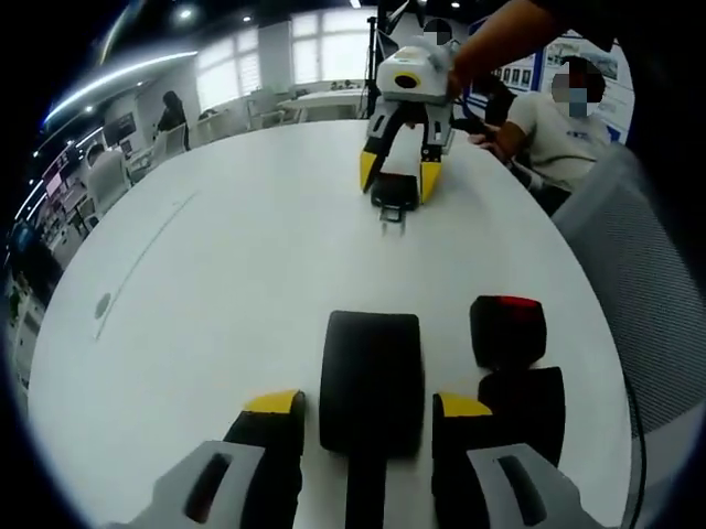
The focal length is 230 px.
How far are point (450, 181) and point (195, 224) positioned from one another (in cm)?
36.0

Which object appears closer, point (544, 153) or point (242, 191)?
point (242, 191)

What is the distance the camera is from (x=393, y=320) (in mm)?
126

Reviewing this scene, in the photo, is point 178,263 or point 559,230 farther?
point 559,230

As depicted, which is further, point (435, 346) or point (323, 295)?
point (323, 295)

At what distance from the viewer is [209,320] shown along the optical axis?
0.154 metres

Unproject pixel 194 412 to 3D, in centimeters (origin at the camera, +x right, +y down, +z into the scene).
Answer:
(-11.4, 8.7, 10.8)

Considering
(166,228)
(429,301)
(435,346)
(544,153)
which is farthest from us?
(544,153)

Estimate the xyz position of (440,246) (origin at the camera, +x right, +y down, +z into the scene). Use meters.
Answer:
(0.072, -0.034, 0.209)

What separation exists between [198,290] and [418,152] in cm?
41.4

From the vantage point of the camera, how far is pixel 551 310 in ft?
0.532

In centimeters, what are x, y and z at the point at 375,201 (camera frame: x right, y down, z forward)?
(1.3, -8.6, 23.7)

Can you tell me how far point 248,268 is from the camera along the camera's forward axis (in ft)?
0.621

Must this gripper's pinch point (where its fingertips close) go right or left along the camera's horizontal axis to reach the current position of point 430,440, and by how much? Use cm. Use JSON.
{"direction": "right", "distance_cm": 3.5}

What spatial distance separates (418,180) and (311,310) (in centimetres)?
24.0

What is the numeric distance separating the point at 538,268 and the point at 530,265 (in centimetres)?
1.2

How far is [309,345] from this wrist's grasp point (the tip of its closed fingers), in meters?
0.053

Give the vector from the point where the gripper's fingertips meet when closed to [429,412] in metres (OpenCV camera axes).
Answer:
(0.035, 0.018, 0.003)

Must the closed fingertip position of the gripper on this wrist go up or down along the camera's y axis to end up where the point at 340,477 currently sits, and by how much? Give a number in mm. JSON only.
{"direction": "down", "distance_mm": 47}

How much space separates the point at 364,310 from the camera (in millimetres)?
165

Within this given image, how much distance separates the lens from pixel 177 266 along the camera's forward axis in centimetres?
19.2

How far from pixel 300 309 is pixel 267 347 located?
0.122ft

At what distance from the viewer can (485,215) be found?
9.81 inches

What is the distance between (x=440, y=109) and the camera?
209 millimetres

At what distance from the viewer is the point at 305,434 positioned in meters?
0.109

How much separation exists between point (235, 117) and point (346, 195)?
4.220 meters

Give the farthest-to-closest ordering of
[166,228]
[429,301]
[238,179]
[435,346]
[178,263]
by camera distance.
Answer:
[238,179] → [166,228] → [178,263] → [429,301] → [435,346]
